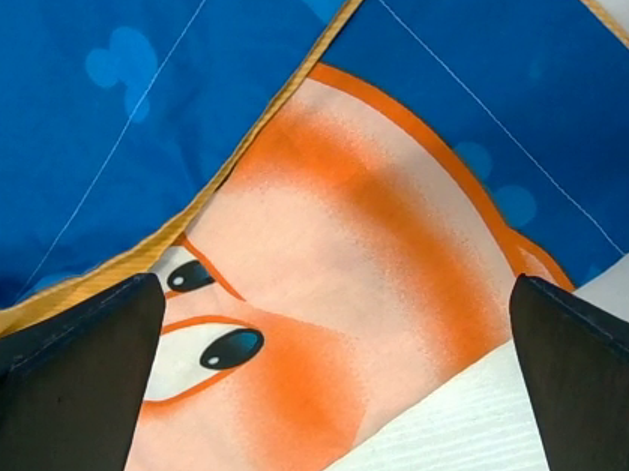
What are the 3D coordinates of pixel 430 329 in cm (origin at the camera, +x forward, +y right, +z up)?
(22.3, 4.4, -3.5)

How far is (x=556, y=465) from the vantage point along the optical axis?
0.393 feet

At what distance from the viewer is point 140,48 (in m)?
0.226

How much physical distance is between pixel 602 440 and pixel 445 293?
12.1 cm

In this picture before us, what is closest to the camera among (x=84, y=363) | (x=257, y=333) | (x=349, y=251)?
(x=84, y=363)

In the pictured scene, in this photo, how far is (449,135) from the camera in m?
0.200

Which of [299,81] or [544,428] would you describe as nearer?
[544,428]

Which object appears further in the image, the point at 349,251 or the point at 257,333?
the point at 257,333

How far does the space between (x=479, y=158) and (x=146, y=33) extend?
134 mm

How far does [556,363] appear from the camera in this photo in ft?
0.383

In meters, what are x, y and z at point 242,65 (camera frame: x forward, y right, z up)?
(0.216, -0.026, 0.063)

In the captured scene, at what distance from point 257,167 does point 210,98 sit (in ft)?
0.104

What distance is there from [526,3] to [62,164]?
19.4 cm

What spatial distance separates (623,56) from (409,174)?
3.05 inches

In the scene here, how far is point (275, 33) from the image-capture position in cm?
20.9

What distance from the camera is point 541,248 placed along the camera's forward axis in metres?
0.201

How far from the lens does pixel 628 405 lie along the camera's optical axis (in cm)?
8.8

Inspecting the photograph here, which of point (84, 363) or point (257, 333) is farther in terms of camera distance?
point (257, 333)

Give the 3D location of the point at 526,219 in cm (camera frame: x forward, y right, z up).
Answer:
(20.0, 7.2, 0.5)

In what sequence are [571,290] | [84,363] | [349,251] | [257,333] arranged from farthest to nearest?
[257,333], [349,251], [571,290], [84,363]

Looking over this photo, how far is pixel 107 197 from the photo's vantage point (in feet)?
0.822

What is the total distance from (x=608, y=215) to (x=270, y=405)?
0.510 feet

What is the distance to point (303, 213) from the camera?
0.740ft
